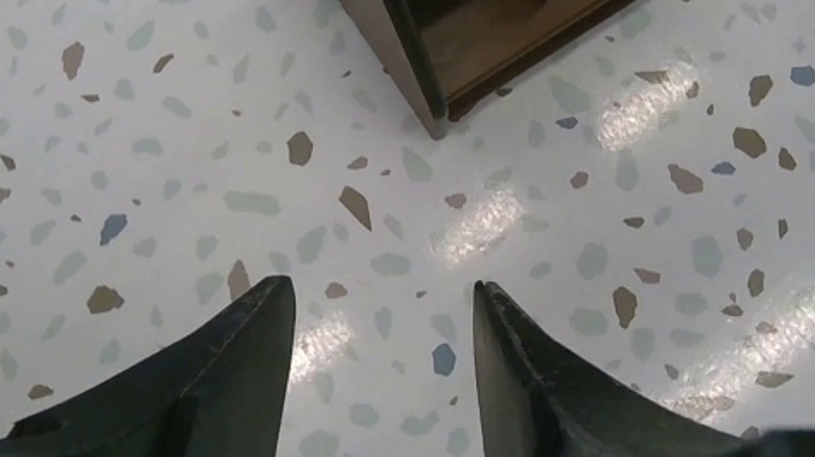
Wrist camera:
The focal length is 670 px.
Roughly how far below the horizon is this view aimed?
81 degrees
